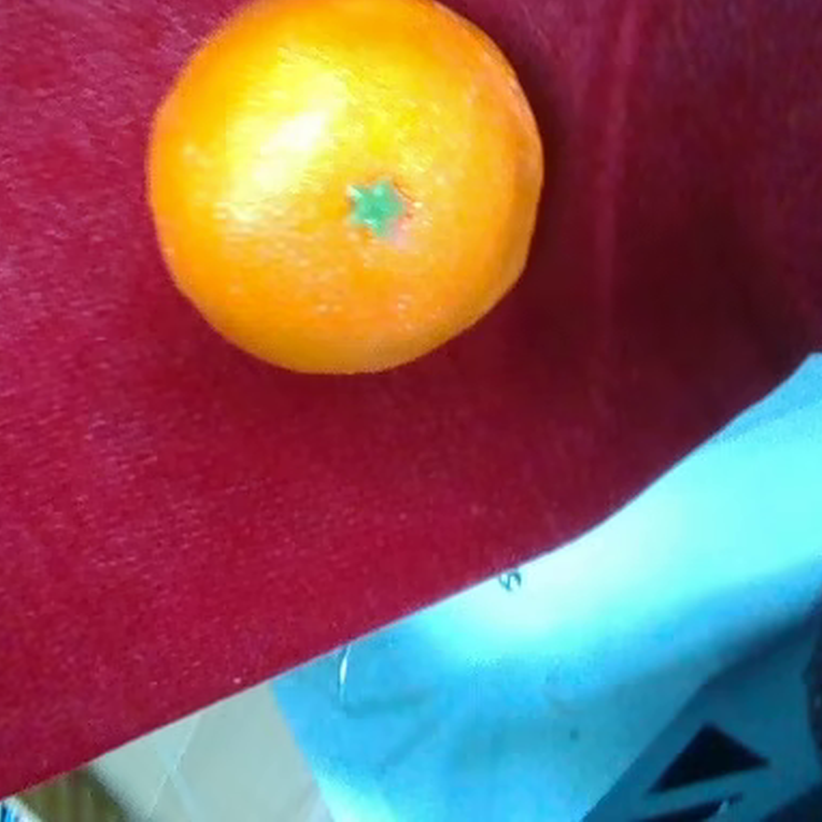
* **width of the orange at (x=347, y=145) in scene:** 2.8 in
